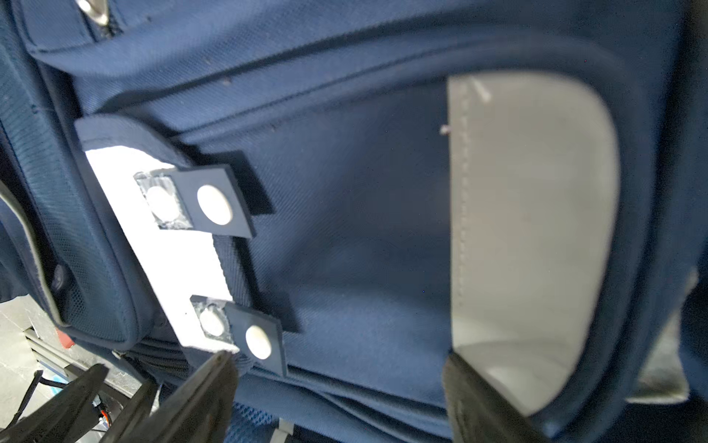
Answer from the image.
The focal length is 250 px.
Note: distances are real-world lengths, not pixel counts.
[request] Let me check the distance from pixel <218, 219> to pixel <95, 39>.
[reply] about 6.7 cm
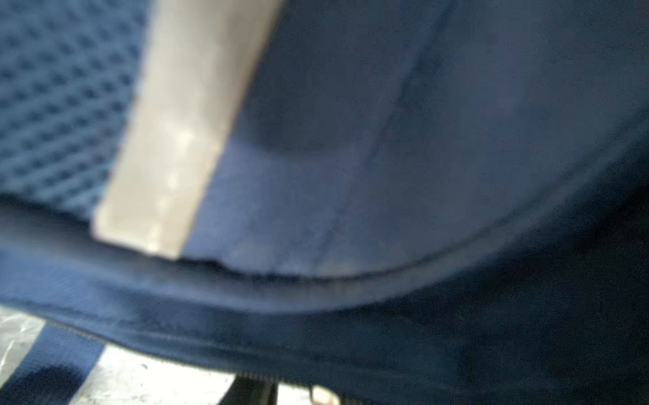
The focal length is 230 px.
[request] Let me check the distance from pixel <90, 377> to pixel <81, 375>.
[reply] about 0.3 cm
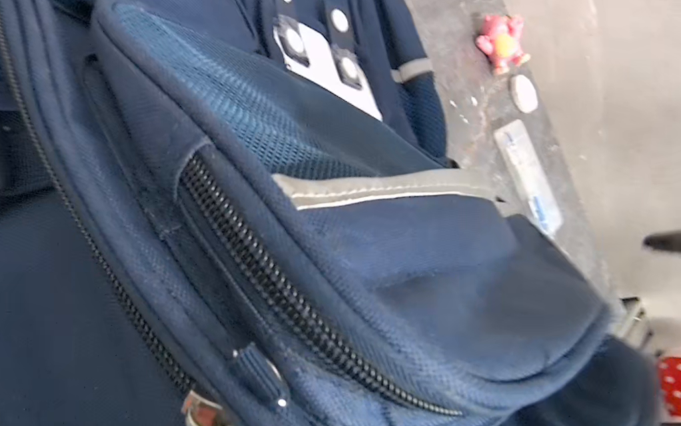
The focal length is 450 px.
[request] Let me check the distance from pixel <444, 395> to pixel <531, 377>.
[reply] about 3.6 cm
